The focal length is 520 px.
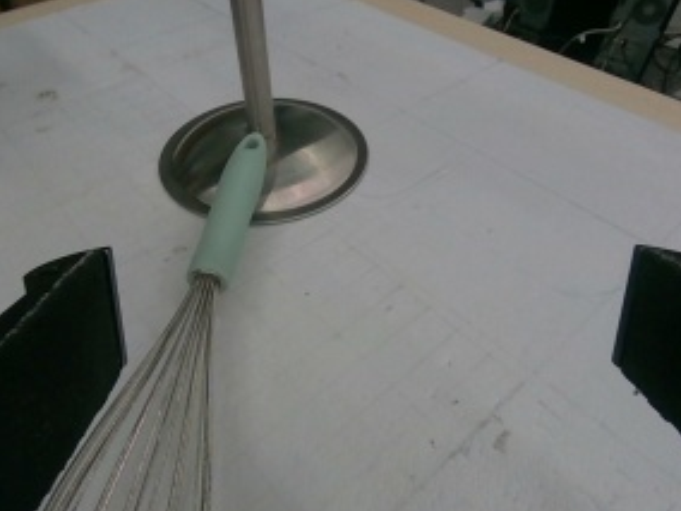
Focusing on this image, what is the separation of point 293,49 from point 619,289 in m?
0.345

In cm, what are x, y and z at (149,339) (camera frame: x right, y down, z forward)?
(-9.6, 4.2, 25.7)

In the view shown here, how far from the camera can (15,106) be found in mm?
414

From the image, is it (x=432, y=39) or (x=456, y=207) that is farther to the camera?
(x=432, y=39)

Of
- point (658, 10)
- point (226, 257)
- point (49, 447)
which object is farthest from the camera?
point (658, 10)

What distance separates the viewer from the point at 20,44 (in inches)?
19.58

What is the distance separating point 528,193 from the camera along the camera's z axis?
13.37 inches

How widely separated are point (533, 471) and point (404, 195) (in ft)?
0.598

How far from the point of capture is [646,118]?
397 millimetres

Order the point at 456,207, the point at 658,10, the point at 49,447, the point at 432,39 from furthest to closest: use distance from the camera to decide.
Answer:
the point at 658,10
the point at 432,39
the point at 456,207
the point at 49,447

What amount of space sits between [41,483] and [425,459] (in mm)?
177

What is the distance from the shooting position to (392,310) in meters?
0.276

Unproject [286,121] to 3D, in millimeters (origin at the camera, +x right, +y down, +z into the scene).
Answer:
(-41, -101, 388)

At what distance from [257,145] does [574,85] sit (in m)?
0.273

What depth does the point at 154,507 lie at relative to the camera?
0.202 m

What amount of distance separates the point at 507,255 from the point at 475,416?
0.341 ft

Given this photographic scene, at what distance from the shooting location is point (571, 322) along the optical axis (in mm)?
264

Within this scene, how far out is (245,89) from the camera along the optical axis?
329mm

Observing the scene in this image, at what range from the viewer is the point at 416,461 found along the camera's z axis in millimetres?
216

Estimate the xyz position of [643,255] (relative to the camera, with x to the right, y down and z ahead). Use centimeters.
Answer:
(5.0, 0.0, 9.0)

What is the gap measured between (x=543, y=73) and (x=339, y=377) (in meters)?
0.342

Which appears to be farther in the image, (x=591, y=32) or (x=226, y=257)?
(x=591, y=32)
